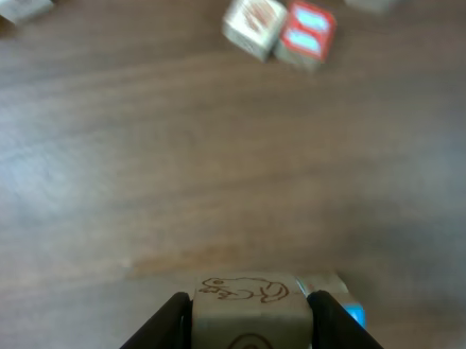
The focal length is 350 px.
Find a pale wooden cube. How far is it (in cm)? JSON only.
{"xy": [251, 313], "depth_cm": 8.4}
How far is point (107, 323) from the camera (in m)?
0.26
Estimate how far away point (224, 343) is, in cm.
8.2
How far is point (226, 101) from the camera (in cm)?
25.7
